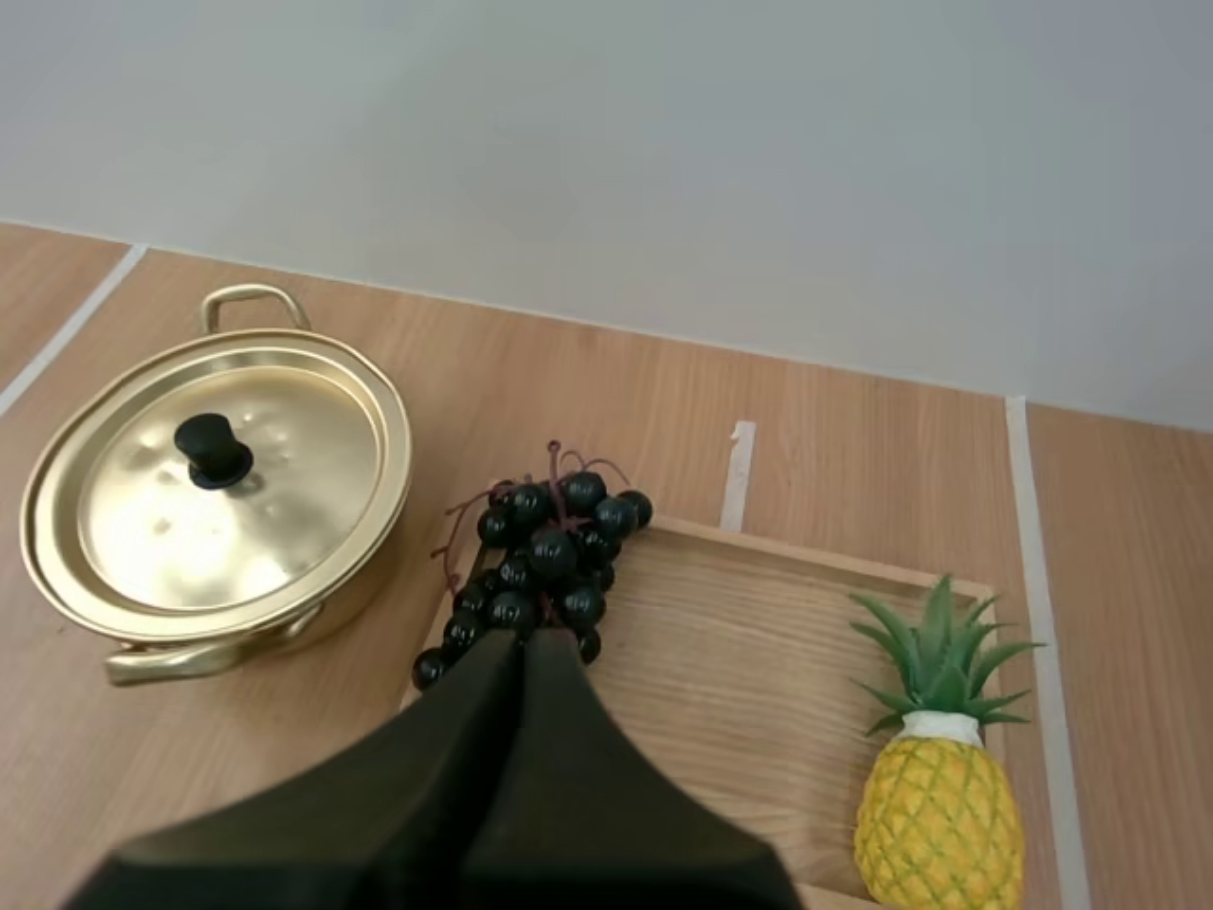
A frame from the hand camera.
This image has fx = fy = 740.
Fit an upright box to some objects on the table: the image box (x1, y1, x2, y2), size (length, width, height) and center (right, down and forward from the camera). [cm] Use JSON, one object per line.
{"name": "gold pot", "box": [21, 284, 413, 686], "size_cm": [16.6, 16.5, 10.1], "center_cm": [-17.3, 2.1, 35.4]}

